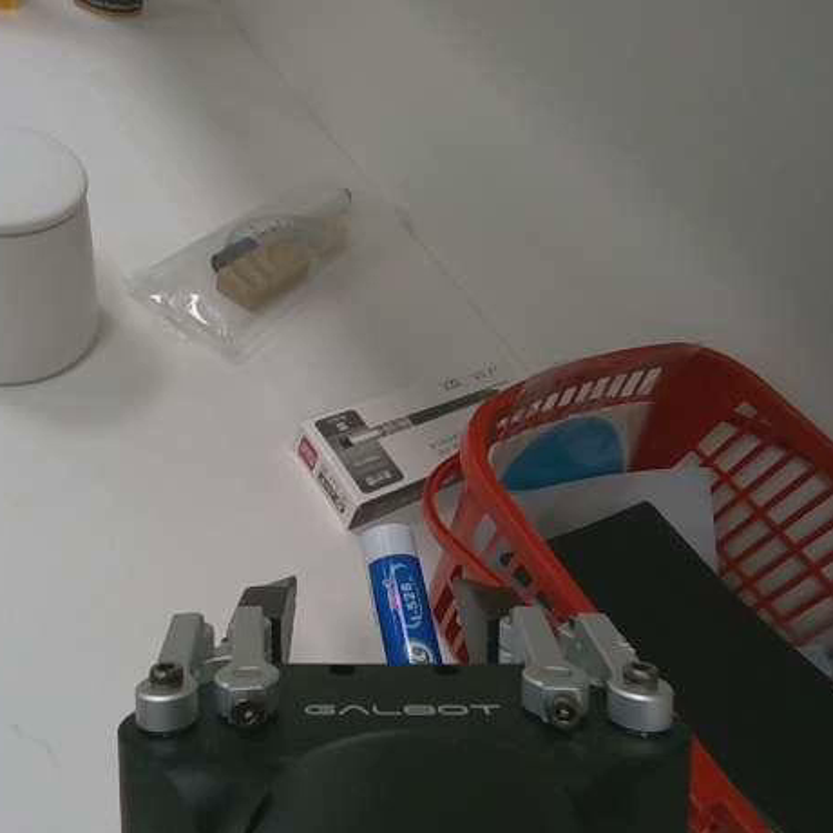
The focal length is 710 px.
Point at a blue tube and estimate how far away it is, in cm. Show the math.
Location: (401, 605)
Edge pixels: (374, 601), (424, 590)
Apparent span = √((424 − 374)² + (601 − 590)²) = 51 px
Real span ≈ 1.4 cm
Depth = focal length × real span / apparent span = 710 × 1.4 / 51 = 19.5 cm
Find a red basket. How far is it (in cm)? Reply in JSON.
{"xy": [786, 526], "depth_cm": 32.6}
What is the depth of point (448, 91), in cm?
47.2
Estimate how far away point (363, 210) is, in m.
0.539
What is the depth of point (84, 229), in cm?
33.5
